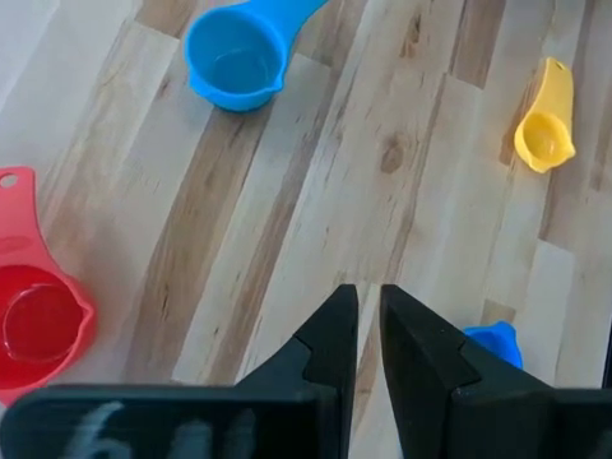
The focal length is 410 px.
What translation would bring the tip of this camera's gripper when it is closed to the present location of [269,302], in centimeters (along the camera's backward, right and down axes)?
(-21.5, -4.6, 3.7)

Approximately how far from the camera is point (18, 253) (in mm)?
259

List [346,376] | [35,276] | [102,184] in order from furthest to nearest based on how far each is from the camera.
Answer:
[102,184], [35,276], [346,376]

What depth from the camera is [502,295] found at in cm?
35.7

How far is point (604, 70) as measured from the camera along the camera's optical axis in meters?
0.417

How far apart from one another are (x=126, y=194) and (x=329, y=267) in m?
0.164

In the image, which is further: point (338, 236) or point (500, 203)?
point (500, 203)

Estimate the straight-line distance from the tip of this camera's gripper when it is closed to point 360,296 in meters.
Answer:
0.232

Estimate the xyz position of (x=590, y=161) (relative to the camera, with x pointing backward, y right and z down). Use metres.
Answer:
(-0.396, 0.288, -0.069)

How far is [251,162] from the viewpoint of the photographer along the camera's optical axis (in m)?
0.339

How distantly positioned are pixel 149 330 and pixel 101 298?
4.1 cm

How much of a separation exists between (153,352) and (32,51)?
243mm

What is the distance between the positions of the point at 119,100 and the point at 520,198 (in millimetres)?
357

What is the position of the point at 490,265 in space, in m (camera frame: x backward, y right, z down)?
(-0.359, 0.166, 0.033)

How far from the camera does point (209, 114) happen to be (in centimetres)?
33.9

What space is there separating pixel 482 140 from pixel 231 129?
0.753 feet

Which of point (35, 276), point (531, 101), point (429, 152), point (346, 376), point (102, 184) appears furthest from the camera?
point (531, 101)

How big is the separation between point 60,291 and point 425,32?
14.81 inches

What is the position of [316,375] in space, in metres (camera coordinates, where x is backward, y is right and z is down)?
(-0.060, 0.002, 0.021)

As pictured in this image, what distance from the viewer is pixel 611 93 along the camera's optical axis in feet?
1.360

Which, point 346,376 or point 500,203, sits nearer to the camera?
point 346,376

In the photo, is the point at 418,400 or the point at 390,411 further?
the point at 390,411

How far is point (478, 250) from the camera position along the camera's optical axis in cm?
36.0

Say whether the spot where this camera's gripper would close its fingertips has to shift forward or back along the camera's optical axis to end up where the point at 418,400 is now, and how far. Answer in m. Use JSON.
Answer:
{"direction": "back", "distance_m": 0.036}

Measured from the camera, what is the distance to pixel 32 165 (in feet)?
1.025

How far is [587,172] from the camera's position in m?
0.393

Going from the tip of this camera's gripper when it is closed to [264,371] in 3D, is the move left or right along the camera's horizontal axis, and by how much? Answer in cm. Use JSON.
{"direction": "left", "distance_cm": 2.4}
